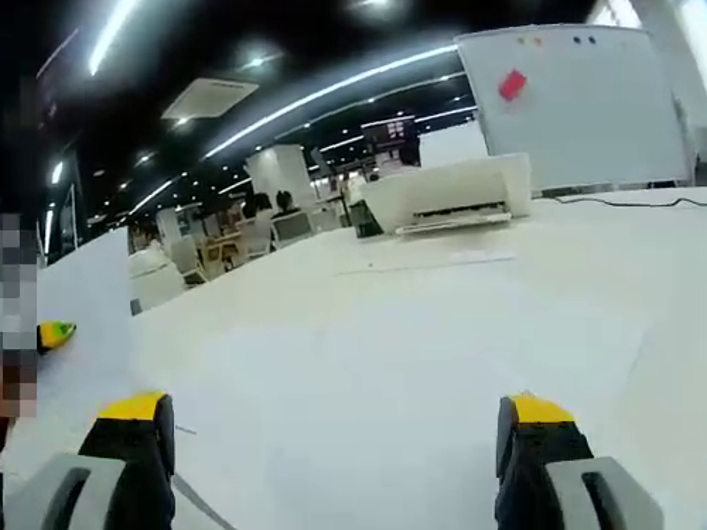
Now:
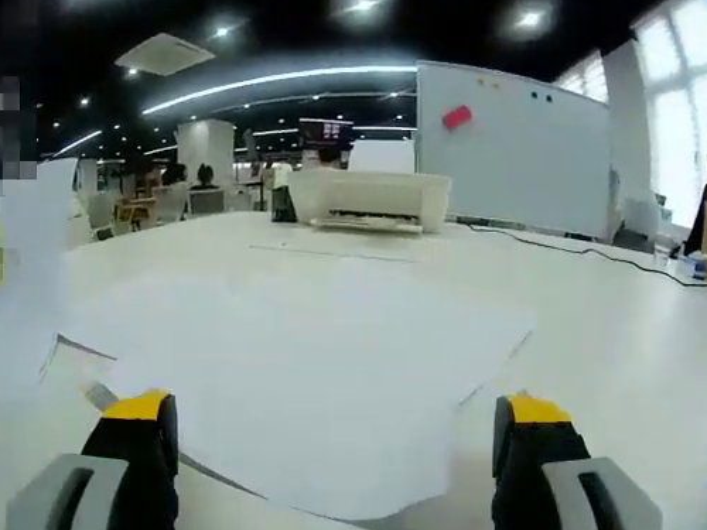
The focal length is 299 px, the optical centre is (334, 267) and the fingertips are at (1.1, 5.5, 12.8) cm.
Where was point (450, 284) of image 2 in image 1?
[551, 282]
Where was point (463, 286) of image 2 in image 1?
[564, 281]
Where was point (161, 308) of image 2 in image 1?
[244, 366]
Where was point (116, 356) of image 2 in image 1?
[195, 430]
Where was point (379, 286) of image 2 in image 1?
[476, 300]
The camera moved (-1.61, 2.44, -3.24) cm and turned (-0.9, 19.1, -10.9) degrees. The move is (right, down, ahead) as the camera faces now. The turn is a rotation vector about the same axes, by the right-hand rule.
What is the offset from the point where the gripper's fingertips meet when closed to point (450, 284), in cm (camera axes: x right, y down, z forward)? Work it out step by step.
Match in image 1: (551, 282)
Lens distortion: too large to triangulate
Estimated depth ~ 34.4 cm
Right of the camera ~ 14.1 cm
Down from the camera ~ 2.1 cm
From the fingertips = (right, down, depth) - fingertips = (14.1, 2.1, 34.4) - (1.1, 5.5, 12.8) = (13.0, -3.4, 21.6) cm
Would the fingertips close on that exact spot? no
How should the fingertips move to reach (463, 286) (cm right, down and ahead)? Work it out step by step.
Match in image 1: (564, 281)
Lens distortion: too large to triangulate
Estimated depth ~ 34.0 cm
Right of the camera ~ 15.7 cm
Down from the camera ~ 2.3 cm
From the fingertips = (right, down, depth) - fingertips = (15.7, 2.3, 34.0) - (1.1, 5.5, 12.8) = (14.6, -3.2, 21.2) cm
Would the fingertips close on that exact spot? no
